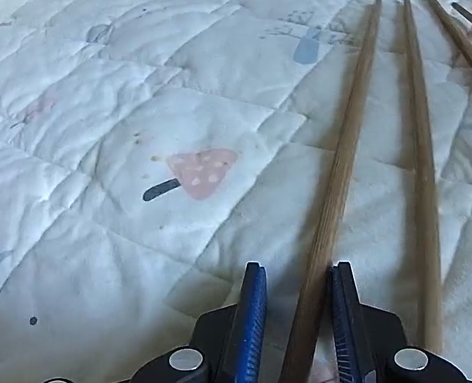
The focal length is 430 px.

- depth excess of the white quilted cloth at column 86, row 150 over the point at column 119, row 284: 48 mm
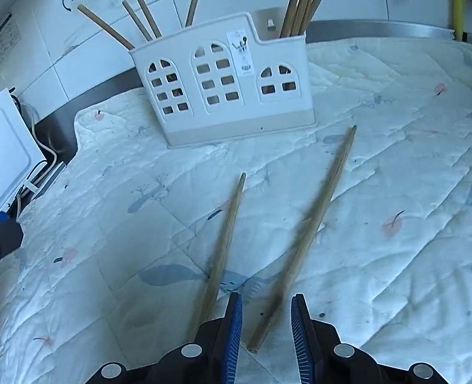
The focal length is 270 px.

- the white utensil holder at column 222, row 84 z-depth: 272 mm
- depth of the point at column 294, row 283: 143 mm
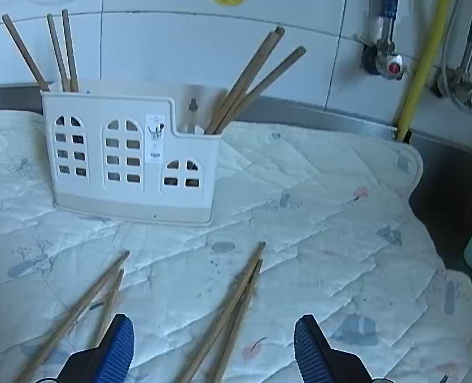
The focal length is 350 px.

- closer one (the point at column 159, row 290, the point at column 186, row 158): the point at column 159, row 290
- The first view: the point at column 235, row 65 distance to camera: 210 mm
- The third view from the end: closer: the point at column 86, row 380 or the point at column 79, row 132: the point at column 86, row 380
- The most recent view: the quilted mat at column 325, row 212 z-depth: 444 mm
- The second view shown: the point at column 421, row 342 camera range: 91 mm
